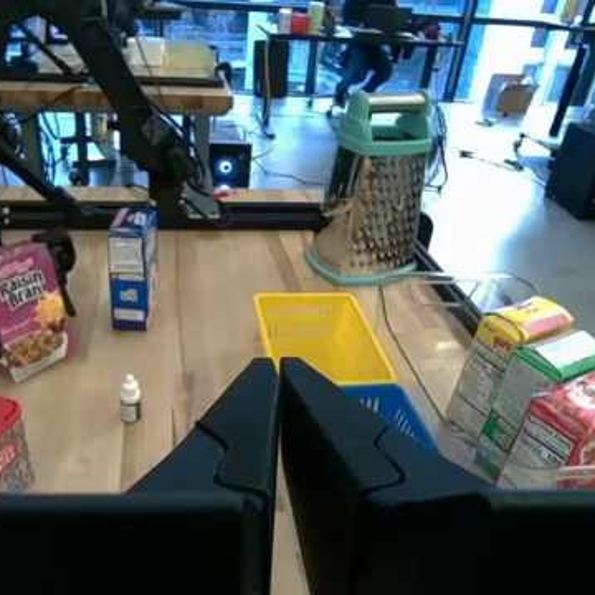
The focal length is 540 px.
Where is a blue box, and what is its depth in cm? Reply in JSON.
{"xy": [134, 225], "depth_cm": 57.8}
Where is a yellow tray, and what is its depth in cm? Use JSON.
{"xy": [314, 324], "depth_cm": 60.3}
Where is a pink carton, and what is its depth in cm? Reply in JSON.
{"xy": [10, 273], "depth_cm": 49.9}
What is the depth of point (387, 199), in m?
0.700
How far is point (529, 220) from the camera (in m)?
3.160
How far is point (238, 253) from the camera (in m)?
0.794
